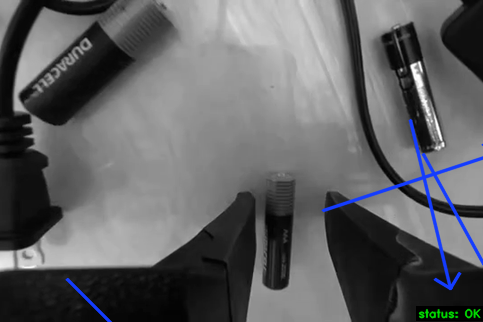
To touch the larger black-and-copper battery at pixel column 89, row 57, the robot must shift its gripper 6.4 centimetres left, 5.4 centimetres up and 0.2 centimetres back.
